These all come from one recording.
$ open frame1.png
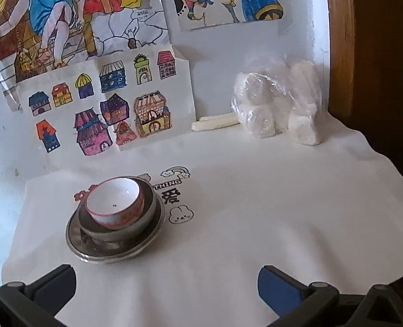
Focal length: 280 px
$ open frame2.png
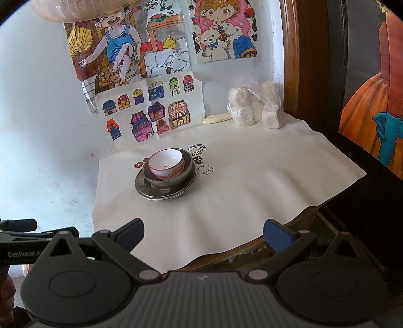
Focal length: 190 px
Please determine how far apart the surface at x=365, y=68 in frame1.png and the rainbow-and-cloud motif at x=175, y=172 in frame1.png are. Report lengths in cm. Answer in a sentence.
As the crow flies, the surface at x=365, y=68 in frame1.png to the rainbow-and-cloud motif at x=175, y=172 in frame1.png is 51.9 cm.

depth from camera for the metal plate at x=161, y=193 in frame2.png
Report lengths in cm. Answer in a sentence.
Seen from the camera, the metal plate at x=161, y=193 in frame2.png lies at a depth of 44.0 cm.

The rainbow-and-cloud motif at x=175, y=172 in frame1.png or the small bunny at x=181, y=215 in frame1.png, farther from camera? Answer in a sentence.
Of the rainbow-and-cloud motif at x=175, y=172 in frame1.png and the small bunny at x=181, y=215 in frame1.png, the one farther from the camera is the rainbow-and-cloud motif.

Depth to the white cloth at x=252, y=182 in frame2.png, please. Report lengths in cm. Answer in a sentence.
As far as I can tell, the white cloth at x=252, y=182 in frame2.png is 46.0 cm from the camera.

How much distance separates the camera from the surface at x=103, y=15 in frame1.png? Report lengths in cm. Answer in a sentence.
Relative to the camera, the surface at x=103, y=15 in frame1.png sits at a depth of 50.8 cm.

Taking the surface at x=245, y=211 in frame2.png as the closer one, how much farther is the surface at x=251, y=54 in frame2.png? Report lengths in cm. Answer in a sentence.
With the surface at x=245, y=211 in frame2.png set to zero depth, the surface at x=251, y=54 in frame2.png sits at 22.9 cm.

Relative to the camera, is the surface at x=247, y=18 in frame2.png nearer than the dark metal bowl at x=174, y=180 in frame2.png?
no

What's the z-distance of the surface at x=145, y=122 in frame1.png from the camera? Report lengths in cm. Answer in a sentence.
Measured from the camera, the surface at x=145, y=122 in frame1.png is 66.2 cm away.

